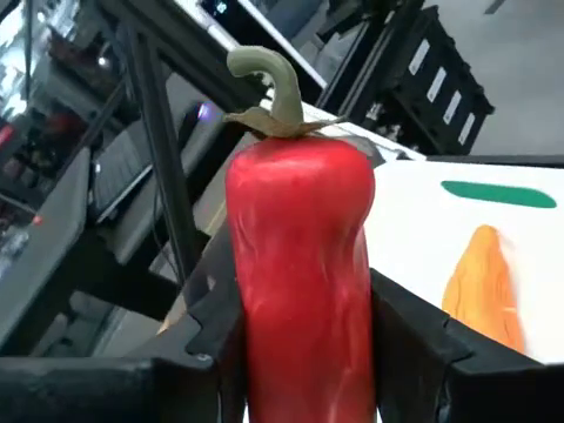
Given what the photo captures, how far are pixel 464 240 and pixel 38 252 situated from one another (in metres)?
0.735

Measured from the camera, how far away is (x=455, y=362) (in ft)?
0.189

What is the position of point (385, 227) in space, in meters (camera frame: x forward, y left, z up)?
(0.226, -0.061, -0.009)

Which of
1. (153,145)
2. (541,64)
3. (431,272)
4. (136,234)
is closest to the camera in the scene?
(431,272)

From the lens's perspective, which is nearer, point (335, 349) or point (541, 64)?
point (335, 349)

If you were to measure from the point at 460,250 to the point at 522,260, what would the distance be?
0.029 meters

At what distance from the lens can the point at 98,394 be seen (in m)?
0.036

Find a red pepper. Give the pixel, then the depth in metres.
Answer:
(301,270), 0.077 metres

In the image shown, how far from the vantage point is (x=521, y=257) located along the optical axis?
0.520 feet

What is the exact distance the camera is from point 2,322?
1.923 ft

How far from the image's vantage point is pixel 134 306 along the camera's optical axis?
0.635 meters

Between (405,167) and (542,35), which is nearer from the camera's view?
(405,167)

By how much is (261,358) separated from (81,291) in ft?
1.990

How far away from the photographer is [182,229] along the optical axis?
33.0cm

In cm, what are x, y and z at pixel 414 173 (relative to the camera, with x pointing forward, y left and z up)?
(21.9, -7.5, 2.2)

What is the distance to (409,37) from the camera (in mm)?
437

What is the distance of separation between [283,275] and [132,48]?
0.275m

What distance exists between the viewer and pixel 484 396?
5.0 centimetres
